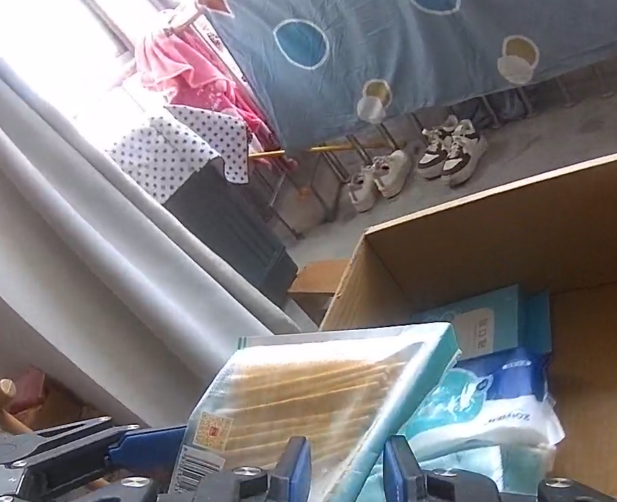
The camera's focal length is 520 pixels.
**Question:** Can you tell me whether point column 349, row 438 or point column 88, row 400 is closer to the camera?
**Answer:** point column 349, row 438

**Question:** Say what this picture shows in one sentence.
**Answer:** A gripper is at a clear-fronted package of tan, layered contents beside an open cardboard box holding other packages, with fabric and shoes in the background.

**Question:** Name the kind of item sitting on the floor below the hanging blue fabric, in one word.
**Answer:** Shoes

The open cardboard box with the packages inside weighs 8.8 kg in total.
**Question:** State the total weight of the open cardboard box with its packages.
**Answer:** 8.8 kg

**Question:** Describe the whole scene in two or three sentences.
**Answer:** In the foreground, dark gripper parts with blue sections are at a clear and teal package with tan contents, next to an open cardboard box containing blue, white and teal packages. Behind them, a blue patterned cloth hangs above two pairs of shoes on a grey floor. A pale curtain, a pink cloth and a white cloth with dark dots are on the left near a bright window.

